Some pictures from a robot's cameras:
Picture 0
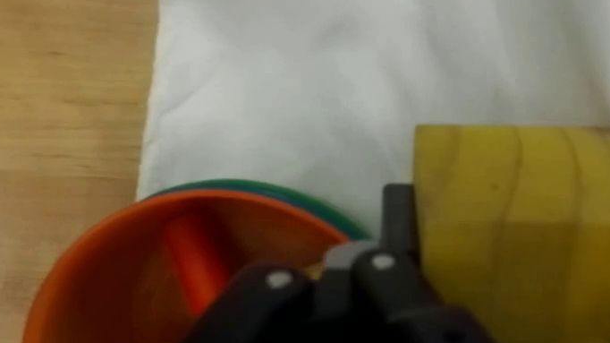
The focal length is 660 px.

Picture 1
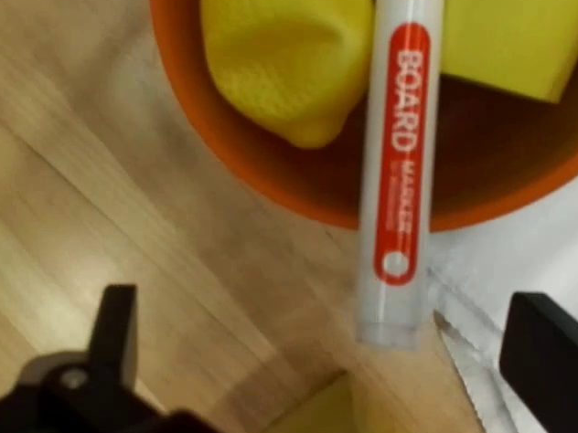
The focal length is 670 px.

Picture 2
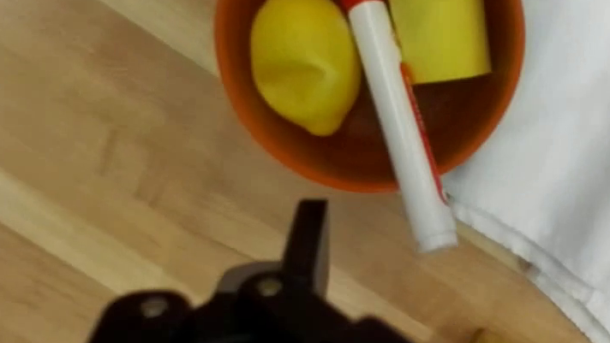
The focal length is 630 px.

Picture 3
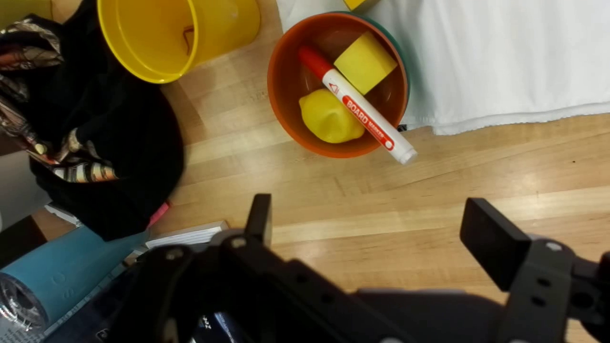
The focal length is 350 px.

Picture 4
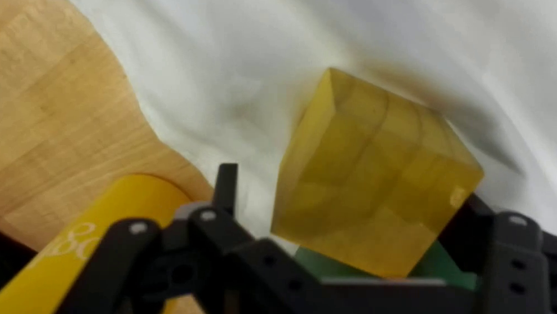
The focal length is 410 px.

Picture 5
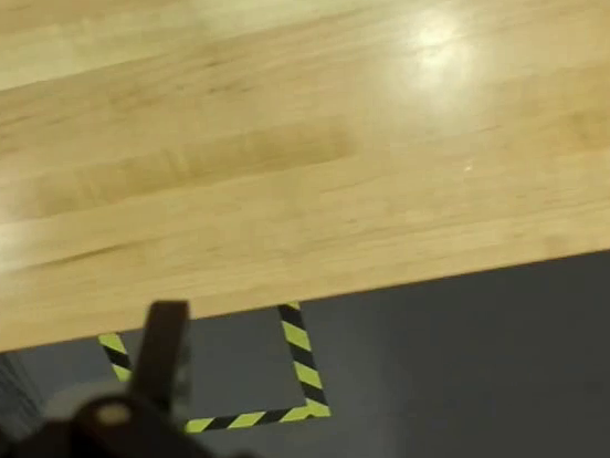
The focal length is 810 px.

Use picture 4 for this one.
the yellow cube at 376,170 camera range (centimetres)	12.3
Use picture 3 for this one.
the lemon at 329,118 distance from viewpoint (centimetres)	29.7
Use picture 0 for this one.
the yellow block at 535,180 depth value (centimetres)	14.0
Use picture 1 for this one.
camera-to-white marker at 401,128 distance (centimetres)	15.9
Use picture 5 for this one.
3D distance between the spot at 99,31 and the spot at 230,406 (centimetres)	178.5
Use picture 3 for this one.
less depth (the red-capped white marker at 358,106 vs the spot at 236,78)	red-capped white marker at 358,106
